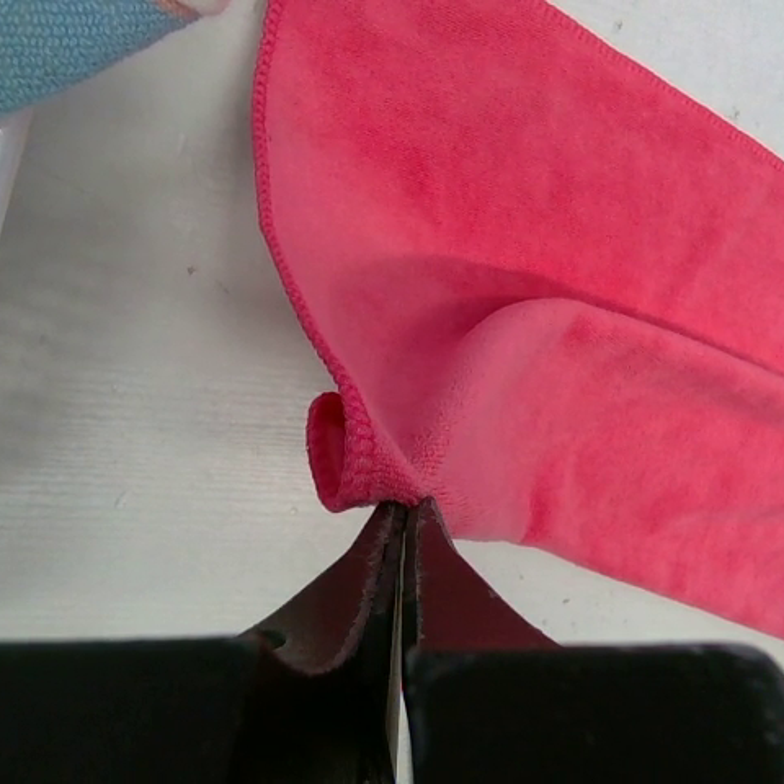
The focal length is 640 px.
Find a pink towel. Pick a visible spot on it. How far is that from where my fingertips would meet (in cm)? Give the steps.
Where the fingertips would meet: at (411, 502), depth ≈ 14.8 cm
Pink towel: at (601, 330), depth ≈ 29.0 cm
Ahead = object depth - fingertip depth = 29.0 - 14.8 = 14.2 cm
Right of the fingertips ≈ 7.9 cm
Down from the fingertips ≈ -5.5 cm
Total distance = √(ahead² + right² + down²) = √(14.2² + 7.9² + (-5.5)²) = 17.2 cm
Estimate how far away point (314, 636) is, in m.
0.07
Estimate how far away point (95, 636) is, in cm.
25.1
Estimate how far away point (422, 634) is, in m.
0.07
